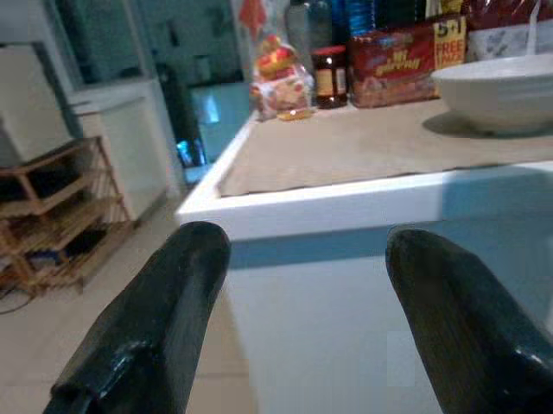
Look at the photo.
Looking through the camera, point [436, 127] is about 0.435 m away.
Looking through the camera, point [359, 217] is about 0.289 m away.
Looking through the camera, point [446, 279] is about 0.072 m away.
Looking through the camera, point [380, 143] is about 0.406 m away.
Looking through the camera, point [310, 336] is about 0.370 m away.
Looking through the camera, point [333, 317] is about 0.356 m away.
